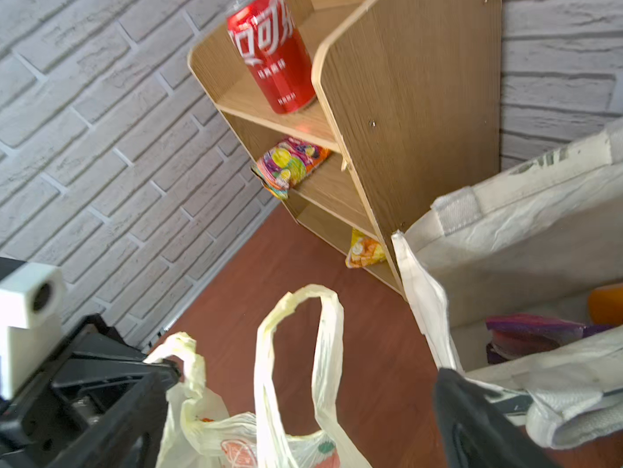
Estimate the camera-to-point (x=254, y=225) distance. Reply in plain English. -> Somewhere near 850 millimeters.
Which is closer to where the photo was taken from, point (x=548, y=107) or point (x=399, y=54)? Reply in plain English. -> Point (x=399, y=54) is nearer.
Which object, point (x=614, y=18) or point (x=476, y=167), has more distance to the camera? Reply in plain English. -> That's point (x=476, y=167).
